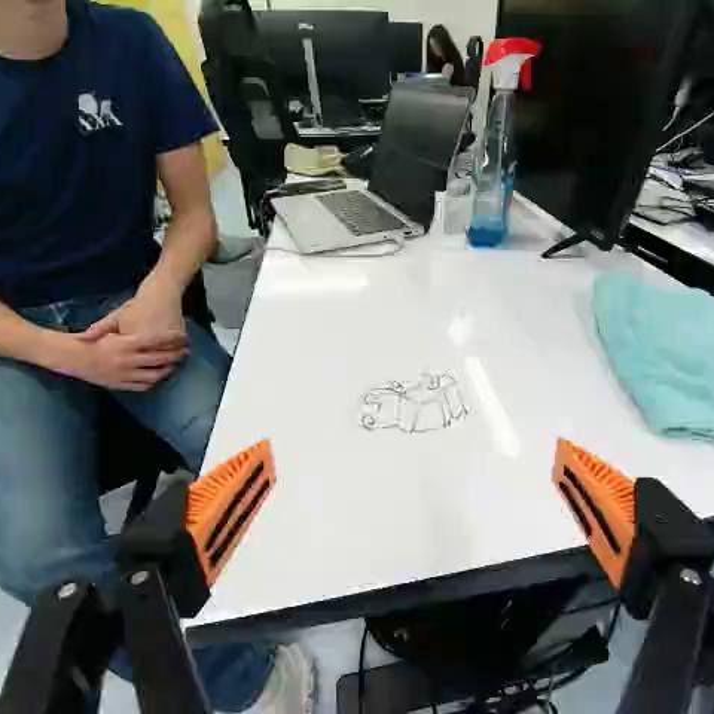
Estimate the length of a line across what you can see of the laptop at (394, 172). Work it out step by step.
True size ≈ 35.0 cm
Edge pixels: (309, 254), (470, 101)
Size in pixels = √((470 - 309)² + (254 - 101)²) = 222 px
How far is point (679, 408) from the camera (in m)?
0.303
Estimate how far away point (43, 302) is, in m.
0.509
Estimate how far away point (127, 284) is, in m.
0.582
